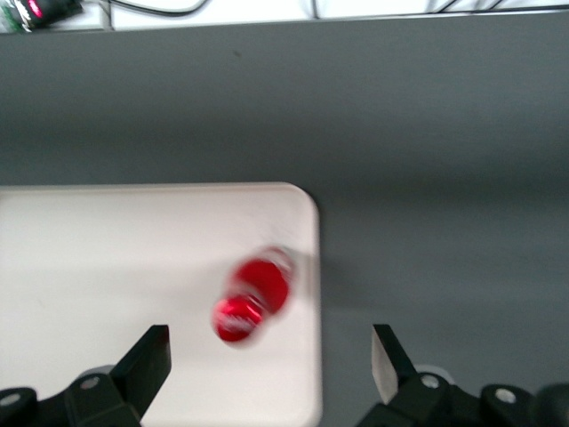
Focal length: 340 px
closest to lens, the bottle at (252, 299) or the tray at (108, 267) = the bottle
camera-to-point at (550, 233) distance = 373 millimeters
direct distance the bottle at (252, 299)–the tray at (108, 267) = 198 millimeters
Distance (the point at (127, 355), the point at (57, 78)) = 384 millimeters
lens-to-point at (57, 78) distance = 376 millimeters
